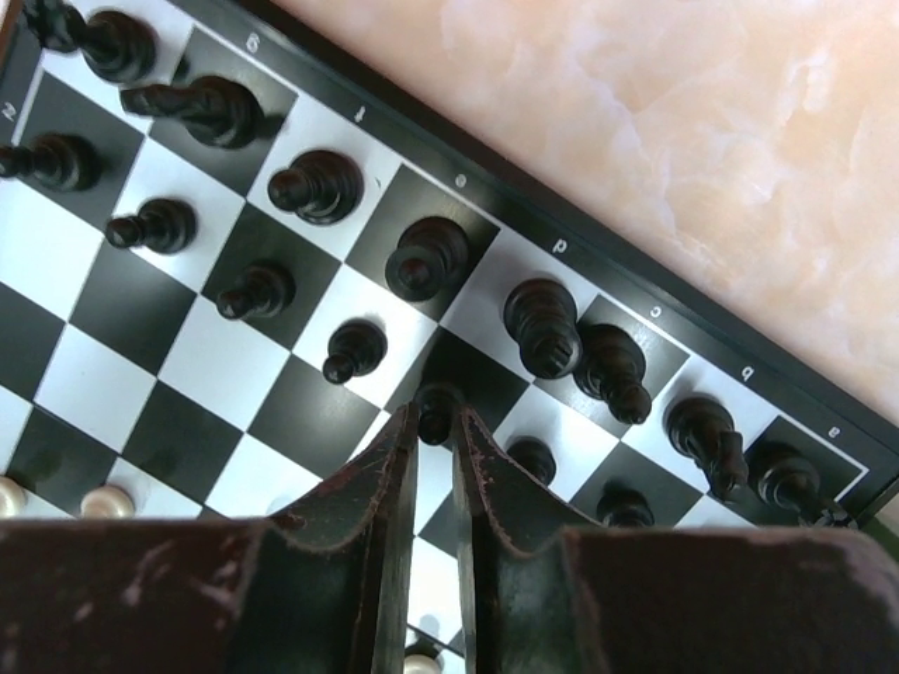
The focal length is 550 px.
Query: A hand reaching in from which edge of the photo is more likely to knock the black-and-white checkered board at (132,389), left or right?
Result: left
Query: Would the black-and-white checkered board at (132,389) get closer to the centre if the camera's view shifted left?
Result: yes
